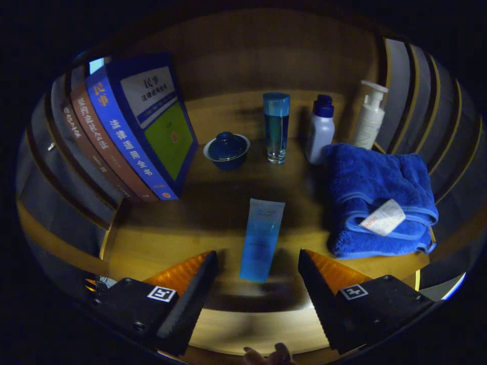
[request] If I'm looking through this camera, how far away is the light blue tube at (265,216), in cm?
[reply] The light blue tube at (265,216) sits about 21.1 cm away.
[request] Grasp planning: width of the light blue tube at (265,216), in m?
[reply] roughly 0.037 m
